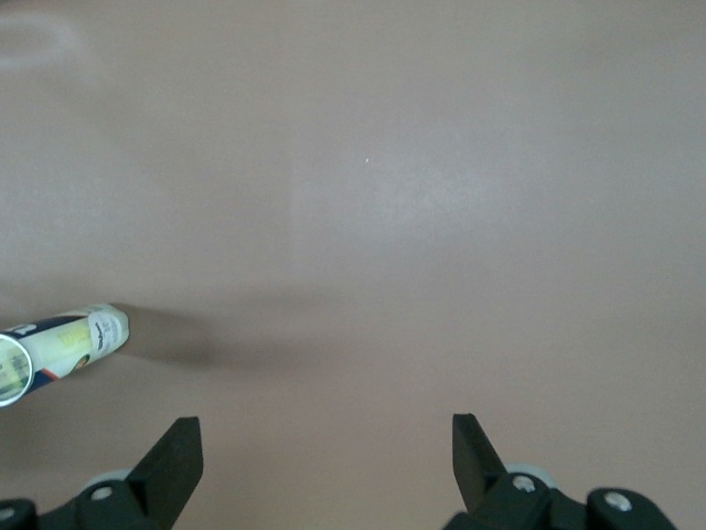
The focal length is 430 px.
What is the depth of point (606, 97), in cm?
61.3
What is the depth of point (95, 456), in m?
0.648
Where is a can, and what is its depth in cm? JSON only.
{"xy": [42, 350], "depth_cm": 44.3}
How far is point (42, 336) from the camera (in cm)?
45.5
